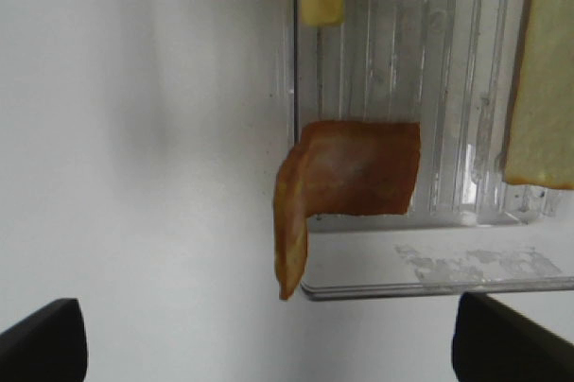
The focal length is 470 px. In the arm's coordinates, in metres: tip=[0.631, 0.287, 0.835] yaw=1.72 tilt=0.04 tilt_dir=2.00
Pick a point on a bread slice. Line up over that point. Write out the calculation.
Bread slice: at (541, 134)
Where the gripper would land: (257, 197)
Error right in the image: about 0.114 m
Error up in the image: about 0.036 m
Image right, in the arm's axes = (cos(yaw), sin(yaw)) = (cos(1.72), sin(1.72)) = (-0.149, 0.989)
Image up, in the arm's axes = (-sin(yaw), cos(yaw)) = (-0.989, -0.149)
Move = error right * image right + error up * image up = 0.114 * (-0.149, 0.989) + 0.036 * (-0.989, -0.149) = (-0.053, 0.107) m
New position = tip + move = (0.631, 0.287) + (-0.053, 0.107) = (0.578, 0.394) m
Distance to move = sqrt((-0.053)^2 + 0.107^2) = 0.119 m
Lined up already (within 0.02 m)? 0.119 >= 0.02, so no
